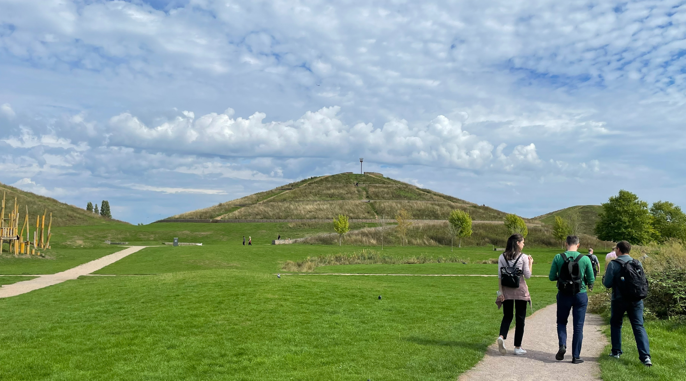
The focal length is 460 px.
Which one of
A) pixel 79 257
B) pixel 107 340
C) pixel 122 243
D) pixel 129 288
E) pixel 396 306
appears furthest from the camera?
pixel 122 243

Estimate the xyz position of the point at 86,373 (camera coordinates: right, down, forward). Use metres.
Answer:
(-4.39, 3.13, 7.88)

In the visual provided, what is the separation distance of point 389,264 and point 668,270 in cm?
2256

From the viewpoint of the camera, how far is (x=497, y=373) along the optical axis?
734 centimetres

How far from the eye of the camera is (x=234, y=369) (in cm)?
786

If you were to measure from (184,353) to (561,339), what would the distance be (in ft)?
22.6

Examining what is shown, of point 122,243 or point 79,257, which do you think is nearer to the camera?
point 79,257

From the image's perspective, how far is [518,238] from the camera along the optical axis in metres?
7.87

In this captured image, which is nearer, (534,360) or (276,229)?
(534,360)

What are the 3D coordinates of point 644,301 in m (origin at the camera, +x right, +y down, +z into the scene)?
(7.82, 2.90, 12.00)

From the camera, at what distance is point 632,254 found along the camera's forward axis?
17891 mm

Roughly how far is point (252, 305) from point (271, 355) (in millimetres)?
4244

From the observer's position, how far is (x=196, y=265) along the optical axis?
1243 inches

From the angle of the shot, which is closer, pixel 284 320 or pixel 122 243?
pixel 284 320

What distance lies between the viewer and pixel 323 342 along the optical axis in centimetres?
957

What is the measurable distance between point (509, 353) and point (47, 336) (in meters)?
10.1

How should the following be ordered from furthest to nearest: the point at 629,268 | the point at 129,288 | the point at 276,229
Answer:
the point at 276,229, the point at 129,288, the point at 629,268

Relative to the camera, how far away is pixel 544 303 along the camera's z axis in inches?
614

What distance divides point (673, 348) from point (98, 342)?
37.9ft

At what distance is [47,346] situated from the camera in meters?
9.70

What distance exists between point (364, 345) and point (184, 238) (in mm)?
55723

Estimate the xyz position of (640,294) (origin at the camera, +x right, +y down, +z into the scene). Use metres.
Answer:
(4.75, 1.66, 7.36)

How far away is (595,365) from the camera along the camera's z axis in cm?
770
